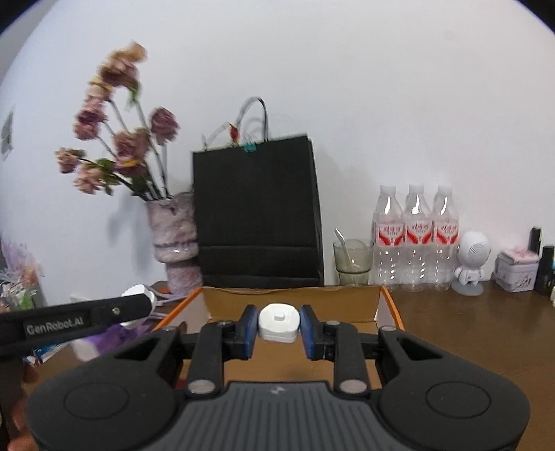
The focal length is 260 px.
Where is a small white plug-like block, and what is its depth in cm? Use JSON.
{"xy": [278, 322], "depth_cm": 11.5}
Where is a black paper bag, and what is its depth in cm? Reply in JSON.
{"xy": [256, 211], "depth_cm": 47.9}
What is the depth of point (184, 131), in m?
0.576
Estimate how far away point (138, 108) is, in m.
0.586
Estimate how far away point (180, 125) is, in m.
0.573
